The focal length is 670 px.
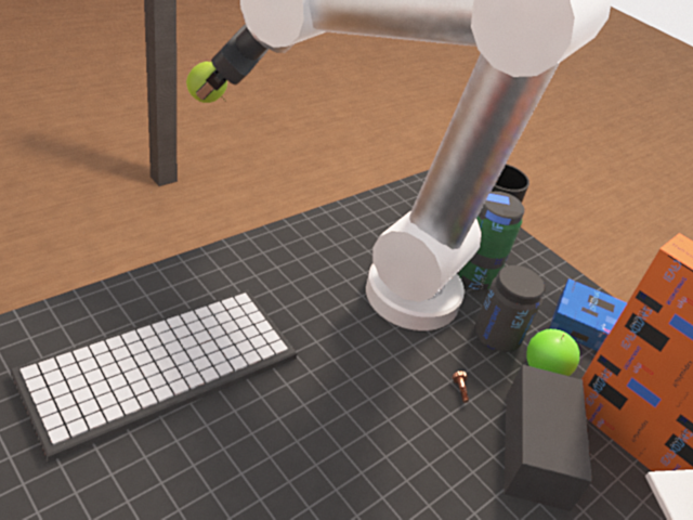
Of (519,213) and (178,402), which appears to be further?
(519,213)

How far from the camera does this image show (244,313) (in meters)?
0.888

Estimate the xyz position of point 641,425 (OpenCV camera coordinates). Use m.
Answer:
(0.361, 0.202, 0.803)

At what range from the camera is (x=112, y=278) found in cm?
92.2

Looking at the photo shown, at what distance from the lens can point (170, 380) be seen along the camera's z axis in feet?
2.592

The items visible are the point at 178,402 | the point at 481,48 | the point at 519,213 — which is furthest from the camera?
the point at 519,213

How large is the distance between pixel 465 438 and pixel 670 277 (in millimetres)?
304

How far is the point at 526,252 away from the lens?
43.95 inches

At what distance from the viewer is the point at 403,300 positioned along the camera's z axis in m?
0.928

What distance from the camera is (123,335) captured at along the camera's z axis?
0.830 metres

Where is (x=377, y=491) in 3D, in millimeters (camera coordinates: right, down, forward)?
(34, 256, 741)

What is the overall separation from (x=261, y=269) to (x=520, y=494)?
1.540ft

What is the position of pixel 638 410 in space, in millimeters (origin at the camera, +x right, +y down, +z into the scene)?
(355, 183, 798)

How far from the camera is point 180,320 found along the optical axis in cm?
86.3

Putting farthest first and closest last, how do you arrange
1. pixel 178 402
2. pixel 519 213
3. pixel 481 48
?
pixel 519 213, pixel 178 402, pixel 481 48

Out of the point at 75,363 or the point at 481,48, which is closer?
the point at 481,48

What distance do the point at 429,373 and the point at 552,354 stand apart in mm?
163

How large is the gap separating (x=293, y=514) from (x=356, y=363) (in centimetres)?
22.5

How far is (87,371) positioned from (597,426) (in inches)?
24.92

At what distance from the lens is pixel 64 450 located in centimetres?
71.1

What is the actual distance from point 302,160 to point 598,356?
217.8cm

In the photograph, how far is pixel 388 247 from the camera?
890mm
